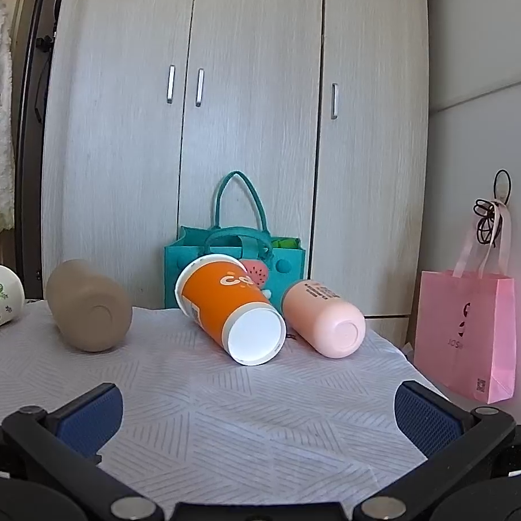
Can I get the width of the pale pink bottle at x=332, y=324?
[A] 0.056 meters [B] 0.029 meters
A
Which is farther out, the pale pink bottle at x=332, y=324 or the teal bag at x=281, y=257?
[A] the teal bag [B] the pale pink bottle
A
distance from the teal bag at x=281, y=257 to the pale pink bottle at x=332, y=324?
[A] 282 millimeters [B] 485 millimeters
B
